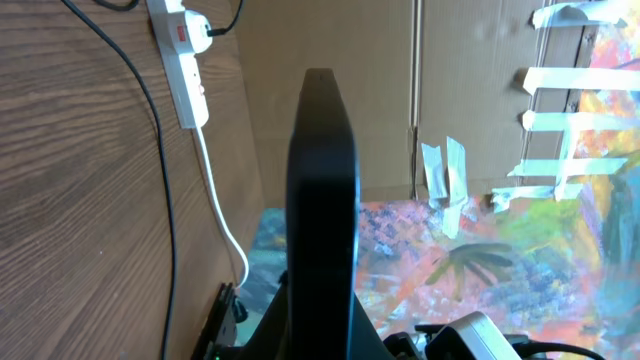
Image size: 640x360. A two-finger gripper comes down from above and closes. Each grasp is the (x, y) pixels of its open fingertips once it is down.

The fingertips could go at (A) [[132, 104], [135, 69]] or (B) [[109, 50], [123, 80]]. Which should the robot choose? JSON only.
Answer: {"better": "A", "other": "finger_hits_object"}

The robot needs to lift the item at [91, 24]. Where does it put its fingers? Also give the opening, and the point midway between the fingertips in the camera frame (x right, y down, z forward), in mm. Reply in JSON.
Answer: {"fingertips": [[96, 77], [107, 31]], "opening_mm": 54, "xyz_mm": [-206, -119, 302]}

